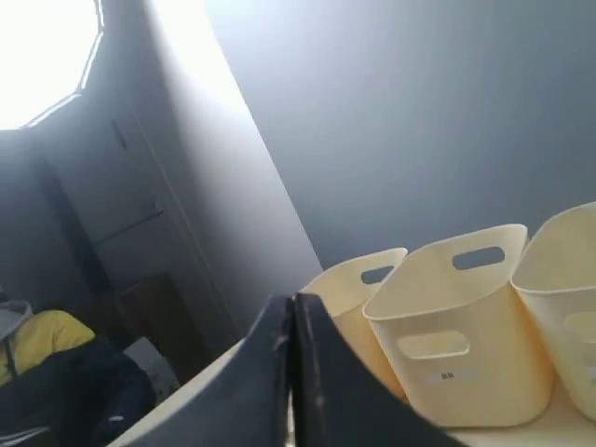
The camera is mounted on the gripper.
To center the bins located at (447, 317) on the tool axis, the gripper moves 15.8 centimeters right and 20.0 centimeters down.
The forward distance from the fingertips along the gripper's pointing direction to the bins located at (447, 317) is 29.8 centimeters.
